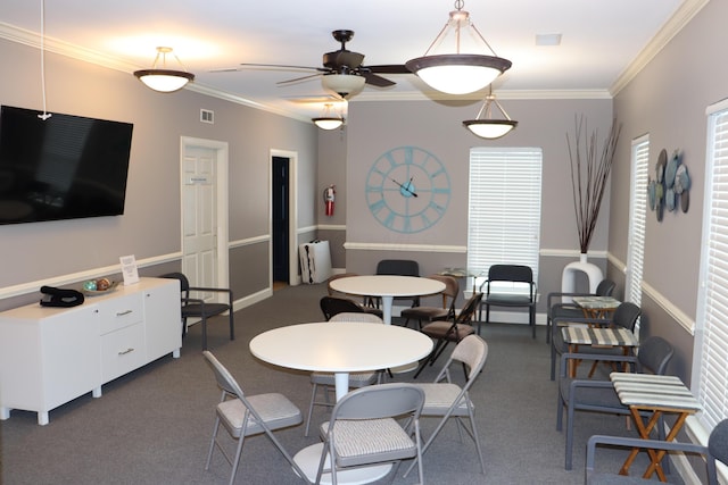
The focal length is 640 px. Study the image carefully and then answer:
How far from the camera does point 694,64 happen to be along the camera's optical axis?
12.3 feet

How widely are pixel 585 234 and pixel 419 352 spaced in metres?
4.22

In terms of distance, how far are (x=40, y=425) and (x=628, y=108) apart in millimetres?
5639

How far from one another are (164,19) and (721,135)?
349cm

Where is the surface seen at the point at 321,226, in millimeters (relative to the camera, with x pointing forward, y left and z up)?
(11328, 751, 280)

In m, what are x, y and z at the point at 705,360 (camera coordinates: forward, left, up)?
(3.43, -1.82, -0.63)

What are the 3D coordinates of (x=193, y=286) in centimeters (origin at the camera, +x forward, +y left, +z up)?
(736, 194, -51)

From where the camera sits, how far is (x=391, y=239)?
25.9 ft

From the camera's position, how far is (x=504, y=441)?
4172mm

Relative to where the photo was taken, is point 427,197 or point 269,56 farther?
point 427,197

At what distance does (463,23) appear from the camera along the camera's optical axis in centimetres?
426

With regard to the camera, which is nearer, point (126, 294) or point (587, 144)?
point (126, 294)

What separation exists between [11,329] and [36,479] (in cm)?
121

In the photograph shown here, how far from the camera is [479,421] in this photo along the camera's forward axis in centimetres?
450

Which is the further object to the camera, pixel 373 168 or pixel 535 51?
pixel 373 168

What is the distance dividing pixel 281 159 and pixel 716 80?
25.2 ft

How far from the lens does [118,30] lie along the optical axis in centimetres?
465

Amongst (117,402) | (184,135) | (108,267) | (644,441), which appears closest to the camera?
(644,441)

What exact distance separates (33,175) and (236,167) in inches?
135

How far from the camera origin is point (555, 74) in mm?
6230

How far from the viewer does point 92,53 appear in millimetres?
5402

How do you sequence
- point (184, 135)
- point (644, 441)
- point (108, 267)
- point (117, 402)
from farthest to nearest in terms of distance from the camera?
point (184, 135) > point (108, 267) > point (117, 402) > point (644, 441)

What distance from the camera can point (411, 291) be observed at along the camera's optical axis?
5.52m
